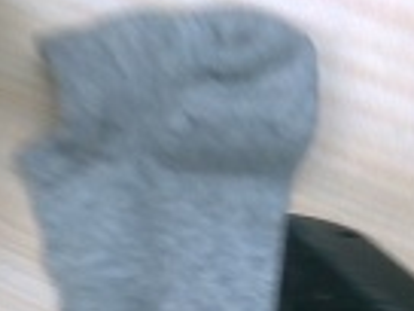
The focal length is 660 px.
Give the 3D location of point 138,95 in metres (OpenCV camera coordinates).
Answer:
(-0.019, -0.016, 0.178)

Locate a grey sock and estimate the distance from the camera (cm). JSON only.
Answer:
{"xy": [175, 257], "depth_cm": 19.2}

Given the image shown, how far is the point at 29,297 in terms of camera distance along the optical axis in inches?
7.38

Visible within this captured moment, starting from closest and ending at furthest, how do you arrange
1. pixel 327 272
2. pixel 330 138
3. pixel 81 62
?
1. pixel 327 272
2. pixel 81 62
3. pixel 330 138

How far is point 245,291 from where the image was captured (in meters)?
0.19

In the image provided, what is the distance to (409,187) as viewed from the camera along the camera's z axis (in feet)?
0.66

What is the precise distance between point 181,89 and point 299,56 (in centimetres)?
3.1

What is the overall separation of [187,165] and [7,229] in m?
0.06

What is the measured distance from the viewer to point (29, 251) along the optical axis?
18.8 centimetres

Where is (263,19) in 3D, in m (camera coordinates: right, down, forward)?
(0.013, -0.035, 0.183)

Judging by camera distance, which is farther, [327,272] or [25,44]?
[25,44]

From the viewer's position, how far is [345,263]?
0.09m

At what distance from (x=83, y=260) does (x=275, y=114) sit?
6.7cm

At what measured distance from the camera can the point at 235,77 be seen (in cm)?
17.9

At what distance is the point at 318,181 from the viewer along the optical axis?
0.650 feet

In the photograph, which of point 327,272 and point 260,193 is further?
point 260,193

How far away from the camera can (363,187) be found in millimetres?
199
